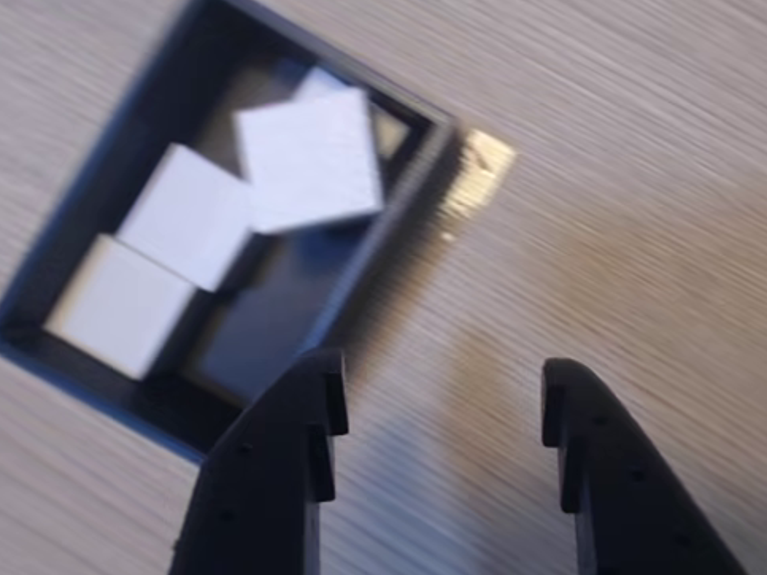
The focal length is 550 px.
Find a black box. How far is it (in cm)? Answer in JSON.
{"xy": [231, 54], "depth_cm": 19.6}
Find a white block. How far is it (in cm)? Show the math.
Pixel: (121, 307)
Edges: (72, 280), (168, 335)
Apparent size = sqrt((168 - 72)^2 + (335 - 280)^2) = 111 px
True size ≈ 3.9 cm
Depth = focal length * true size / apparent size = 550 * 3.9 / 111 = 19.3 cm
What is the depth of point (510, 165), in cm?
20.0
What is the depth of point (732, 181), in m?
0.20
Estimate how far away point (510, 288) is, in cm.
20.0
